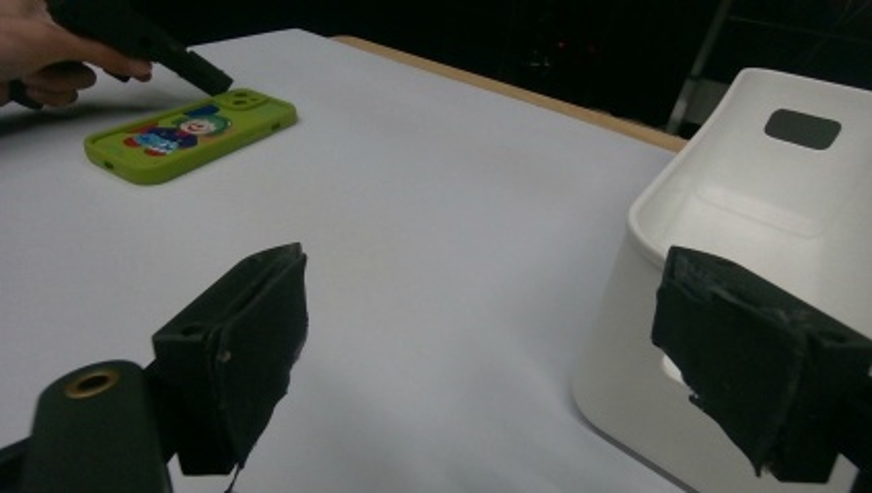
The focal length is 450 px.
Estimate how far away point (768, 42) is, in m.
1.363
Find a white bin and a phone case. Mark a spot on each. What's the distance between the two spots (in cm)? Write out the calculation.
White bin: pixel (757, 200), depth ≈ 33.0 cm
Phone case: pixel (155, 148), depth ≈ 31.7 cm
Difference across the image ≈ 44.2 cm
Depth difference = 33.0 - 31.7 = 1.3 cm
Straight-line distance = sqrt(difference across the image^2 + depth difference^2) = sqrt(44.2^2 + 1.3^2) = 44.2 cm
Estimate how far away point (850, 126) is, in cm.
28.8
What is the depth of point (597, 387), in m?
0.174
